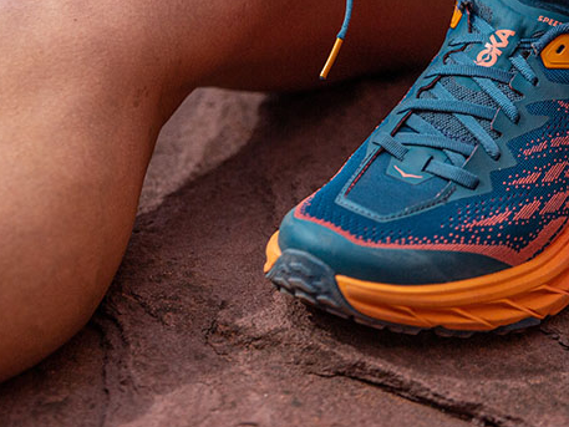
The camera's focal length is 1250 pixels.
The maximum extent of the shoe toe cap at pixel <379, 255> is roughly 100 mm.
The distance from the camera to the shoe toe cap at pixel <379, 255> is 560 mm.
The distance from the shoe toe cap at pixel <379, 255> to the rubber outsole at pixel <517, 281> is 72 mm.
From the lens, the rubber outsole at pixel <517, 281> is about 584 mm away.
